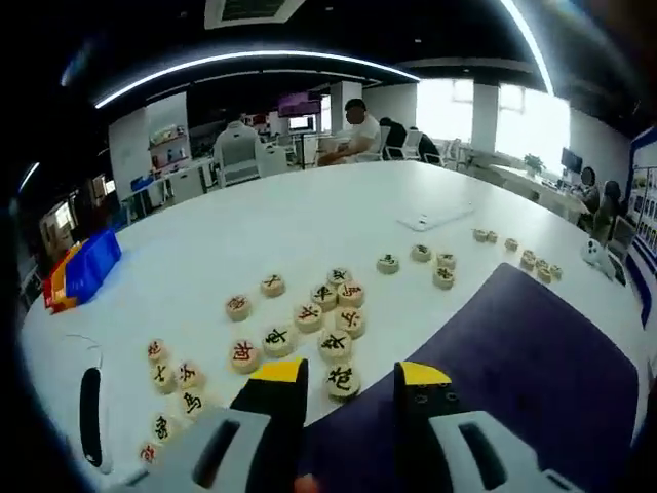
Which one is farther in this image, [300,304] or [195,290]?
[195,290]

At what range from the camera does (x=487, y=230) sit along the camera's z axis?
325 millimetres

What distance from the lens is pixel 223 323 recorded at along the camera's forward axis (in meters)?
0.183

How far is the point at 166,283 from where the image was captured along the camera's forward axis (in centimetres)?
22.7

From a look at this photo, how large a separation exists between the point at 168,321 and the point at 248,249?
0.157 meters

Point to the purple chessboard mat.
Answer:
[533,359]

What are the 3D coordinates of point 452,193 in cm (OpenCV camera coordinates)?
(30.8, -20.2, 54.0)

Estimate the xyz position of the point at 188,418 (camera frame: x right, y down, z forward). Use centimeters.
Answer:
(-11.6, 11.5, 9.8)

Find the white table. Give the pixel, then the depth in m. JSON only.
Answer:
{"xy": [205, 258], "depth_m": 0.278}

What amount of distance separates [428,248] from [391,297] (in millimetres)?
100

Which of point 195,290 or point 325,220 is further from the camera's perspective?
point 325,220

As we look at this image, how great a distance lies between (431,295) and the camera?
0.216 meters

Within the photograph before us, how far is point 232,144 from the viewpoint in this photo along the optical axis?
6.004ft

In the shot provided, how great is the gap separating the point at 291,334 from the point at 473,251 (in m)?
0.281

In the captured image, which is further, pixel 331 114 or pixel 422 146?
pixel 331 114

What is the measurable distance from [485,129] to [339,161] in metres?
3.671

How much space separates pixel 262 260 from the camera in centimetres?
27.1

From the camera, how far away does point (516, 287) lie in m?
0.217

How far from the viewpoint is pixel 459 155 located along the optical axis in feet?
12.298
